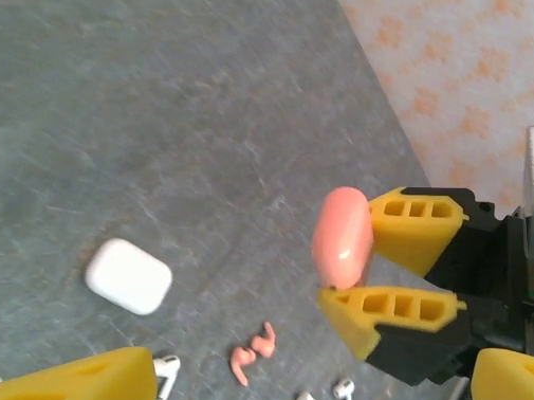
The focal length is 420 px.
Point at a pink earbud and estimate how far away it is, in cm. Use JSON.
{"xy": [264, 346], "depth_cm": 37.7}
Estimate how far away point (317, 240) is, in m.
0.19
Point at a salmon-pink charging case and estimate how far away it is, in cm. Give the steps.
Position in the image: (342, 242)
Endpoints: (342, 187), (342, 288)
Apparent size = 288 − 187 = 101 px
Physical size ≈ 4.7 cm
Distance = focal length × physical size ÷ apparent size = 420 × 4.7 ÷ 101 = 19.5 cm
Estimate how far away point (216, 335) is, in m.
0.36
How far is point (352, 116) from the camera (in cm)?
62.5
